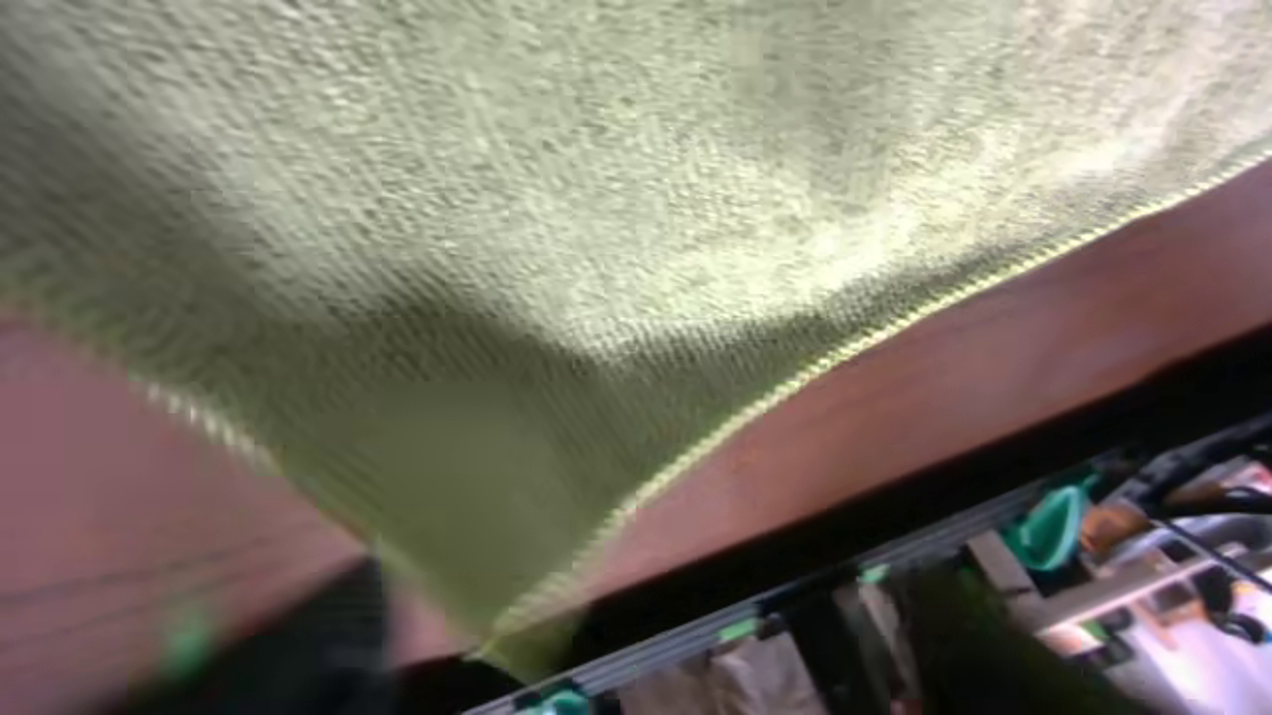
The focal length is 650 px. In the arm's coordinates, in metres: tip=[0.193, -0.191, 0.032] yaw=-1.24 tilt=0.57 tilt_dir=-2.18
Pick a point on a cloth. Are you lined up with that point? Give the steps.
Cloth: at (599, 239)
Spot straight below the gripper: (563, 393)
Error right in the image: about 0.010 m
Error up in the image: about 0.027 m
Image right, in the arm's axes = (cos(yaw), sin(yaw)) = (cos(-1.24), sin(-1.24)) = (0.325, -0.946)
Image up, in the arm's axes = (-sin(yaw), cos(yaw)) = (0.946, 0.325)
Move = error right * image right + error up * image up = 0.010 * (0.325, -0.946) + 0.027 * (0.946, 0.325) = (0.029, -0.001) m
Goal = tip + move = (0.193, -0.191) + (0.029, -0.001) = (0.222, -0.192) m
Length of the move = sqrt(0.029^2 + (-0.001)^2) = 0.029 m
Lined up (within 0.02 m)? 0.029 >= 0.02, so no
